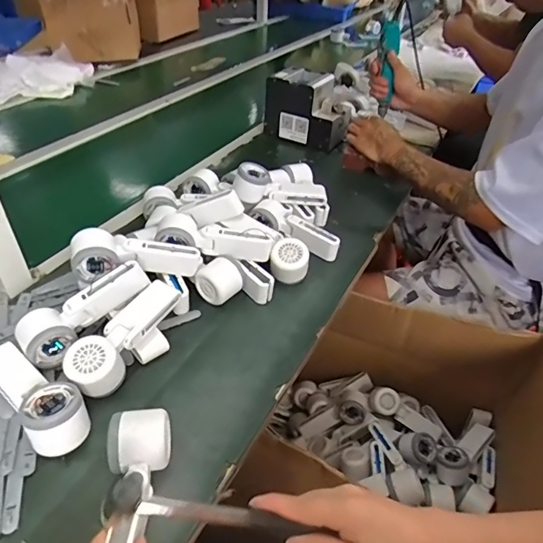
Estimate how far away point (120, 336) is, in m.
0.531
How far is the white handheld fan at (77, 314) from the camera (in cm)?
57.0
